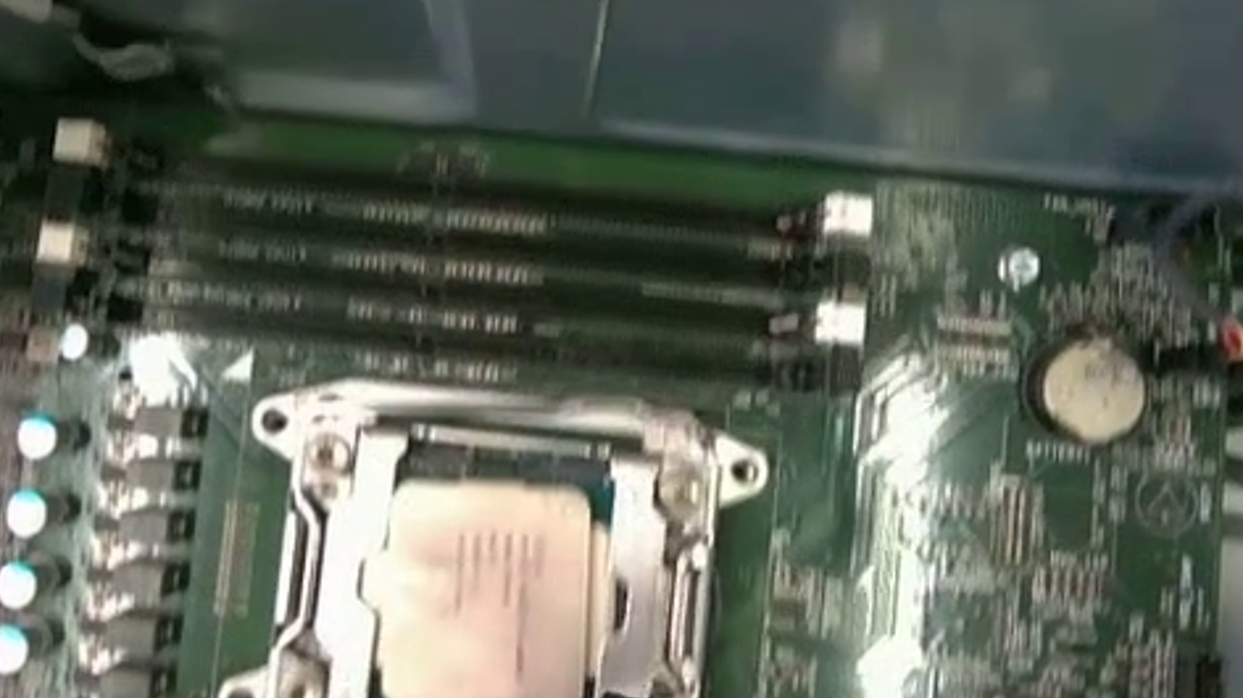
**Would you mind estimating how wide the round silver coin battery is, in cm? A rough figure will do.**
2 cm

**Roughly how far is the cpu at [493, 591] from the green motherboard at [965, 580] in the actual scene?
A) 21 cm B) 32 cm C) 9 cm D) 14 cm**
C)

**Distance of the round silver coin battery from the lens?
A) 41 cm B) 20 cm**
B)

